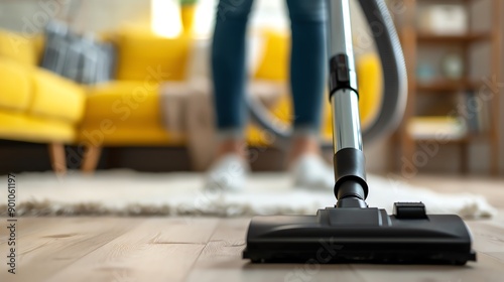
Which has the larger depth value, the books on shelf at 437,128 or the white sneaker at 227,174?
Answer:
The books on shelf is more distant.
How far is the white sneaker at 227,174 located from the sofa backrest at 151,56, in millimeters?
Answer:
It comes to 1906 millimeters.
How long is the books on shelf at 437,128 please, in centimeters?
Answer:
Somewhere around 33.7 centimeters.
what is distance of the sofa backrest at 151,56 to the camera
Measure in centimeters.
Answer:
It's roughly 443.3 centimeters from the lens.
